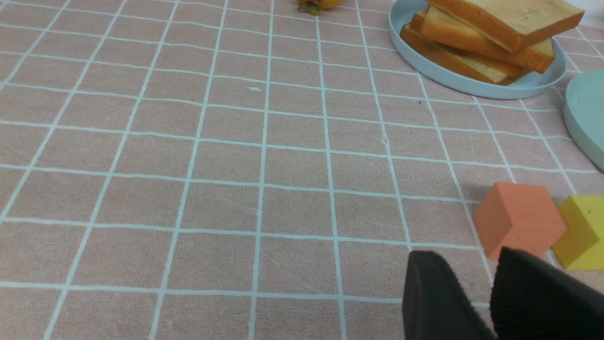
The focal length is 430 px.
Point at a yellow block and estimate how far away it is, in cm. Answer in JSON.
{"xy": [583, 231], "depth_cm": 24.8}
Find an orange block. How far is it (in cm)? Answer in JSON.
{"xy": [516, 219], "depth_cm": 23.5}
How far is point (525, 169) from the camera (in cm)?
32.3
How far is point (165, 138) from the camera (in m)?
0.282
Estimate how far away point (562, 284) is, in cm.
9.2
